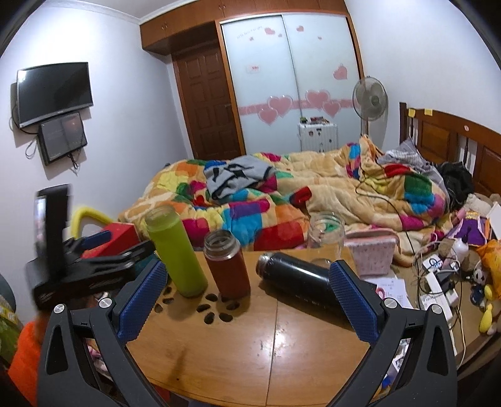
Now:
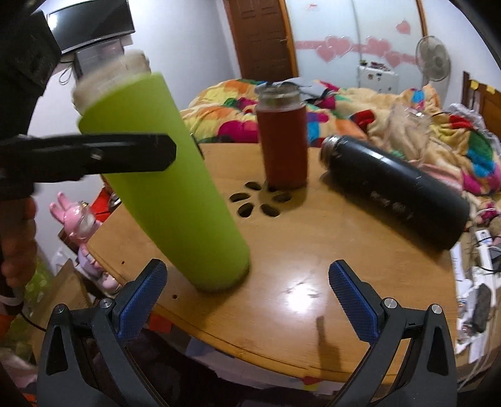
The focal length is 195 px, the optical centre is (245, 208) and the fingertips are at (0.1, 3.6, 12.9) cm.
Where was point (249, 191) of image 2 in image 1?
[209, 302]
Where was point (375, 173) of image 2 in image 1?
[296, 284]
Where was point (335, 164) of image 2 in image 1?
[267, 278]
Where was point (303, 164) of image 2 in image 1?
[245, 280]
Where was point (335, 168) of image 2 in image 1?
[268, 280]
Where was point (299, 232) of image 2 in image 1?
[247, 331]
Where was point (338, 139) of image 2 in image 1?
[268, 259]
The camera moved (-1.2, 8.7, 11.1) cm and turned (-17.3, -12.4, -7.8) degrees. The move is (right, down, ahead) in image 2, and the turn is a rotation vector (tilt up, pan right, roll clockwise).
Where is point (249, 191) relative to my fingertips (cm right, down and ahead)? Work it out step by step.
Match in image 1: (209, 302)
Lens distortion: too large to triangulate
Estimated depth ~ 26.5 cm
Right of the camera = (x - centre x) * depth / focal length = (249 - 245) * 26.5 / 195 = 0.5 cm
Down from the camera = (y - centre y) * depth / focal length = (191 - 208) * 26.5 / 195 = -2.3 cm
Offset = (right, down, depth) - fingertips = (0.5, -2.3, 26.5) - (0.1, 3.6, 12.9) = (0.4, -5.9, 13.6) cm
Between the fingers? no
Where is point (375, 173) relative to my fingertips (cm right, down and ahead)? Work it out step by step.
Match in image 1: (296, 284)
Lens distortion: too large to triangulate
Estimated depth ~ 17.8 cm
Right of the camera ~ 14.4 cm
Down from the camera ~ -3.8 cm
Offset = (right, down, depth) - fingertips = (14.4, -3.8, 17.8) - (0.1, 3.6, 12.9) = (14.3, -7.4, 4.9) cm
Between the fingers? no
